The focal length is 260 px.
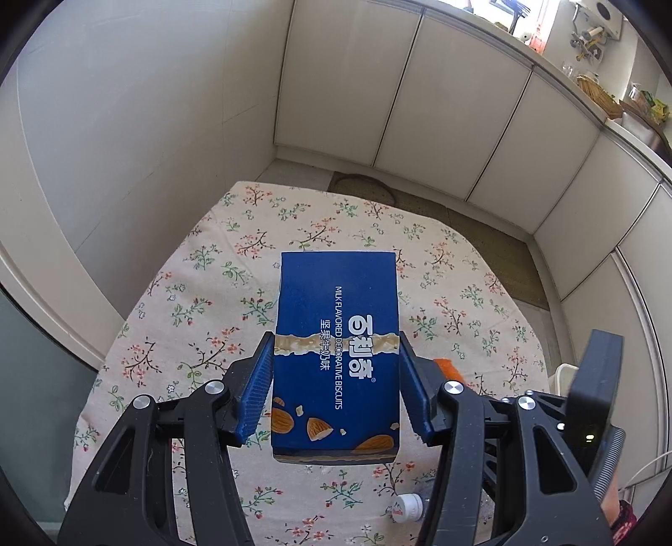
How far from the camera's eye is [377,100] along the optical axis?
0.71 metres

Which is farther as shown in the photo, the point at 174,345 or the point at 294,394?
the point at 174,345

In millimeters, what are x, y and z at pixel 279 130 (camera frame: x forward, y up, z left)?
(861, 547, 212)

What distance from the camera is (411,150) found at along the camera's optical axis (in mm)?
828

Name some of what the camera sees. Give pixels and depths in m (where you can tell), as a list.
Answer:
- white cap [405,507]
- floral tablecloth [201,336]: 0.252 m
- blue biscuit box [336,331]: 0.108 m

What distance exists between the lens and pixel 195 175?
0.50 meters

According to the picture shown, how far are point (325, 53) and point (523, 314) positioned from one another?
111.1 cm

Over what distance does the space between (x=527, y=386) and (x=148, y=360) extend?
1.644 feet

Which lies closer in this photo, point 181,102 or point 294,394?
point 294,394

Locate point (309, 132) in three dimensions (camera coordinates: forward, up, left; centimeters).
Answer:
(85.2, 52.4, 9.6)

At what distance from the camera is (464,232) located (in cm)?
93.0

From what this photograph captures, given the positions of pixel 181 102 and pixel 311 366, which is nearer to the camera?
pixel 311 366

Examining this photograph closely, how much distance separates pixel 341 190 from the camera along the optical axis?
3.003 feet

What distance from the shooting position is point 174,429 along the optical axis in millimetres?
60

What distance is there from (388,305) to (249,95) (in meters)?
0.75

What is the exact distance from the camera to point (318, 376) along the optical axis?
0.333ft

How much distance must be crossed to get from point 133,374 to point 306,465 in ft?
0.68

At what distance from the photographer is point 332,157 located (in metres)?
0.94
